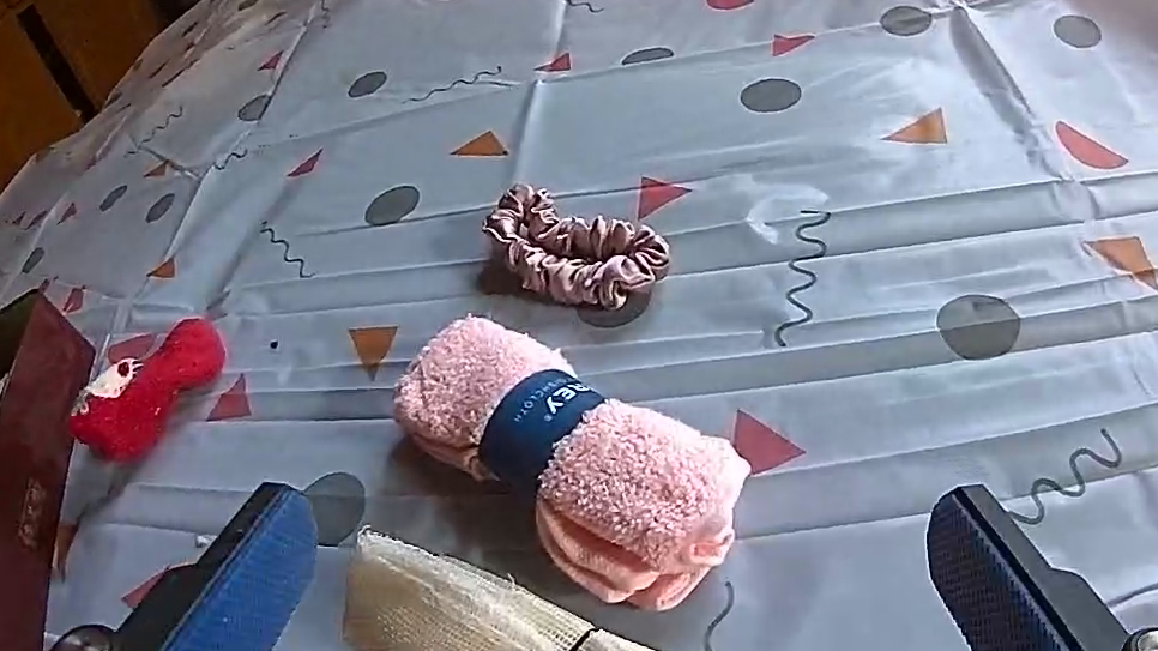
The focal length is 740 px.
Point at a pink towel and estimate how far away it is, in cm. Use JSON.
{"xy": [635, 493], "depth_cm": 19.2}
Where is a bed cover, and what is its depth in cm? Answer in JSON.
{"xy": [1021, 174], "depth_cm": 27.8}
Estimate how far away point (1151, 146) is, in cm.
26.9
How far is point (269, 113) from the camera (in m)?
0.503
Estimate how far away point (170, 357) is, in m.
0.289
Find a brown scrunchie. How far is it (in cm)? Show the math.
Location: (596, 260)
Edges: (556, 301), (585, 220)
Span in pixels = sqrt((585 - 556)^2 + (301 - 220)^2) = 86 px
Real span: about 3.5 cm
Distance from the camera = focal length * real span / span in pixels = 740 * 3.5 / 86 = 30.1 cm
